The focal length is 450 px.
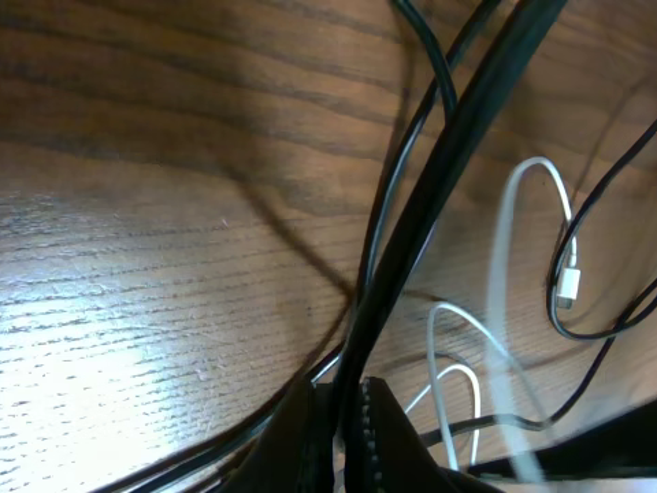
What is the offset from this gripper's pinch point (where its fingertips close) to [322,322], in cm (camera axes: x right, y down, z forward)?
(-0.4, -0.4, 7.7)

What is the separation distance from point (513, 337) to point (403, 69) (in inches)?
6.88

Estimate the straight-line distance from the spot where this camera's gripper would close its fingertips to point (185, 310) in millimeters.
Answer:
66

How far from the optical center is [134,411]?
5.55 inches

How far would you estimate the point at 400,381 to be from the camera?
212mm

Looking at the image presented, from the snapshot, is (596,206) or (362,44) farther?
(596,206)

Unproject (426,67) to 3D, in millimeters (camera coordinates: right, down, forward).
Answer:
(36, -66, 163)

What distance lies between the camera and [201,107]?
0.125 metres

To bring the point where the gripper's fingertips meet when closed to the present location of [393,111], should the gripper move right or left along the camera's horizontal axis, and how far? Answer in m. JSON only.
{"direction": "right", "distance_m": 0.022}

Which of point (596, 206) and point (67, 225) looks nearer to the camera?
point (67, 225)

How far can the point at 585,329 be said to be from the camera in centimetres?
31.1

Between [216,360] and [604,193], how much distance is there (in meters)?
0.249

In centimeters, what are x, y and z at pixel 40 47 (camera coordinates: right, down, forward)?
(-6.5, -4.5, 10.2)

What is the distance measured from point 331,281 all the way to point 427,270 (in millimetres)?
52

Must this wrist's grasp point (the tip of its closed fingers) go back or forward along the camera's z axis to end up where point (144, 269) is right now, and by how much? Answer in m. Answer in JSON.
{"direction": "forward", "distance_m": 0.034}

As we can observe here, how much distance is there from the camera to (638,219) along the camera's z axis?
0.306 meters

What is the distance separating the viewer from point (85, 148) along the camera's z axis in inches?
4.43

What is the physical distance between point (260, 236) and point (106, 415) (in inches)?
2.84

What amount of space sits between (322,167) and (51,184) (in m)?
0.079

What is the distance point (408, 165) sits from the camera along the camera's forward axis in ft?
0.565

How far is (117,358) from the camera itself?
0.436 ft

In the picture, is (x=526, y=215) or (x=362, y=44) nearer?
(x=362, y=44)

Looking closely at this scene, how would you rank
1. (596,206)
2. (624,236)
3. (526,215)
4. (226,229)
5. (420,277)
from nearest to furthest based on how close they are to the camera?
(226,229) → (420,277) → (526,215) → (596,206) → (624,236)

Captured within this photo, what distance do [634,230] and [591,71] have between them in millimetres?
142

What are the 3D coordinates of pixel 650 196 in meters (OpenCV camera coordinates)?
(0.229, -0.035, 0.306)

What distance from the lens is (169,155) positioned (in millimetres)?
124

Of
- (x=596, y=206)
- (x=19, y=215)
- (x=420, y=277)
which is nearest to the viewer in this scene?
(x=19, y=215)
